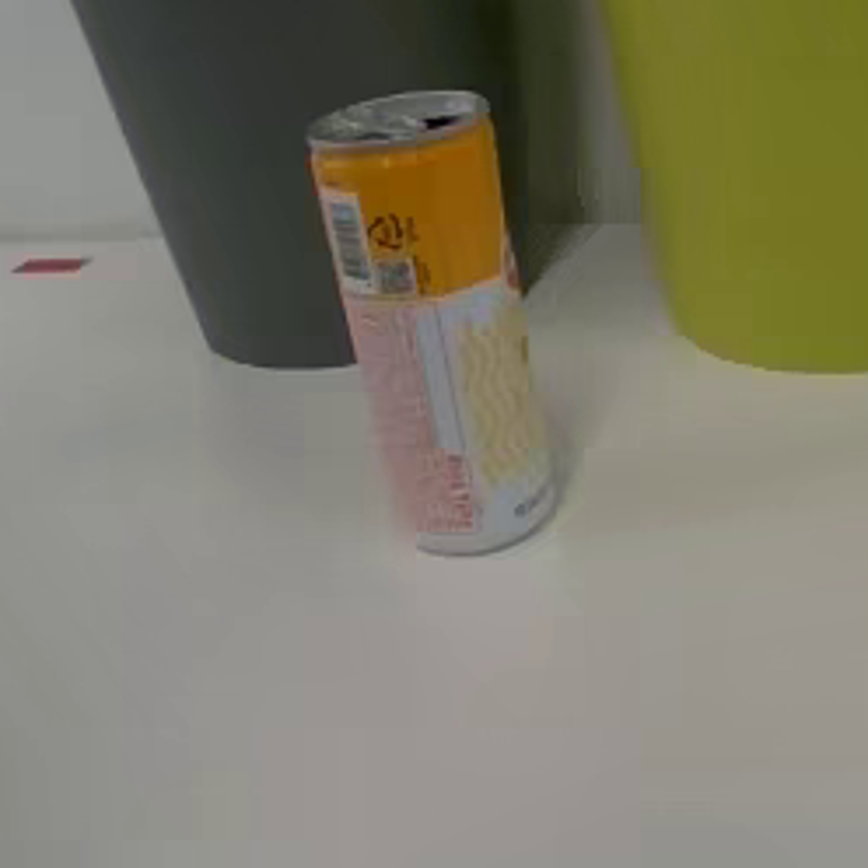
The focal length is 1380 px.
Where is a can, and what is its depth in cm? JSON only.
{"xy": [411, 211], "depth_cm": 37.5}
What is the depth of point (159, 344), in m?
0.636
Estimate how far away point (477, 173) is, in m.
0.380
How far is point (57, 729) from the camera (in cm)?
38.2
